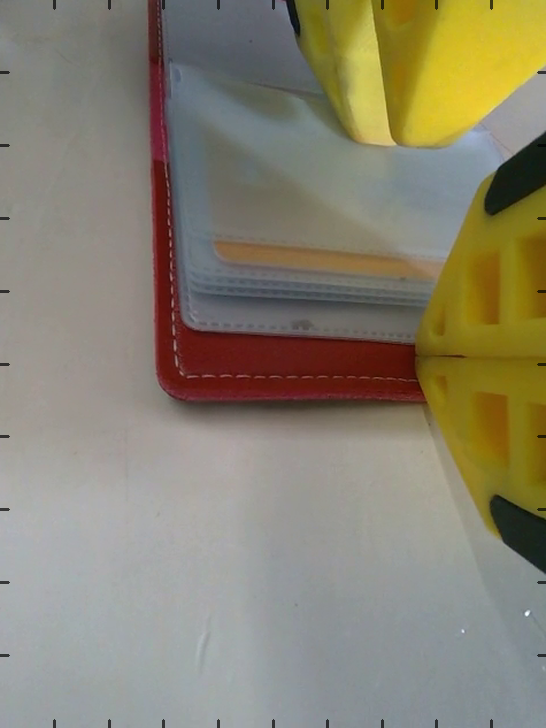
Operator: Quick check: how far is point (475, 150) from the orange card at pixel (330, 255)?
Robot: Best guess: 7.9 cm.
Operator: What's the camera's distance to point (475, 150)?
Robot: I'd say 13.8 cm.
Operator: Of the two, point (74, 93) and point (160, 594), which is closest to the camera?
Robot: Going with point (160, 594).
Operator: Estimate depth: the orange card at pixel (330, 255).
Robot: I'd estimate 9.5 cm.
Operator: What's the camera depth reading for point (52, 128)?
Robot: It's about 10.3 cm away.
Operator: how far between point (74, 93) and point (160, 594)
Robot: About 11.5 cm, straight-line.
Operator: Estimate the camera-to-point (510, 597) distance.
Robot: Roughly 7.5 cm from the viewpoint.
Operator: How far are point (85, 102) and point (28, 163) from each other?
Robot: I'd say 2.7 cm.
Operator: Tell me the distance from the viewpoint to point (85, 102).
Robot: 11.0 cm.
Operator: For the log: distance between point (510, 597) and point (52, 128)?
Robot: Around 13.3 cm, point to point.
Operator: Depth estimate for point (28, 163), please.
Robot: Maybe 9.5 cm.
